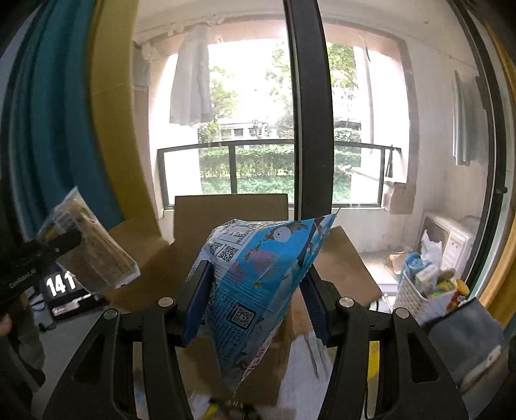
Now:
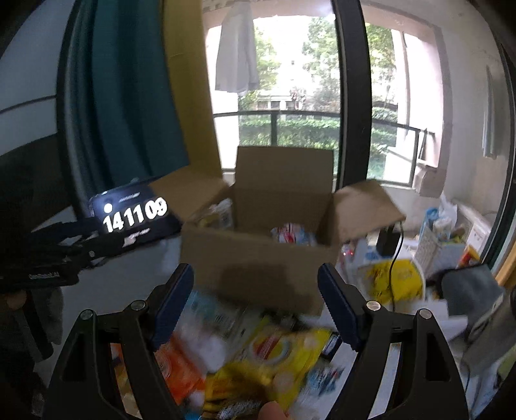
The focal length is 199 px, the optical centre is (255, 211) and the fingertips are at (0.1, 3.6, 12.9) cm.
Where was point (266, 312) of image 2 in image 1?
[213, 400]
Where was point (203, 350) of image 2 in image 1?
out of view
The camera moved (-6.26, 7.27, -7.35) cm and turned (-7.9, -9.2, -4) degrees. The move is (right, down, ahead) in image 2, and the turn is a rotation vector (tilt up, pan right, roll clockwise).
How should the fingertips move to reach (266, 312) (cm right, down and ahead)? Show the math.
Match in image 1: (213, 400)
Lens distortion: too large to triangulate
Depth by eye ≈ 30.7 cm
Right of the camera ≈ 1.9 cm
Down from the camera ≈ 17.0 cm
From the fingertips = (right, down, depth) - fingertips = (1.9, 17.0, 30.7) - (0.1, 3.6, 12.9) = (1.8, 13.4, 17.8) cm
Between the fingers? no
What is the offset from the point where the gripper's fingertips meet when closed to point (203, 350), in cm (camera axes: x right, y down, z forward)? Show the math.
Match in image 1: out of view, so can't triangulate
Depth by eye ≈ 24.7 cm
Right of the camera ≈ -8.1 cm
Down from the camera ≈ 21.6 cm
From the fingertips = (right, down, depth) - fingertips = (-8.1, 21.6, 24.7) - (0.1, 3.6, 12.9) = (-8.2, 18.0, 11.8) cm
Between the fingers? no
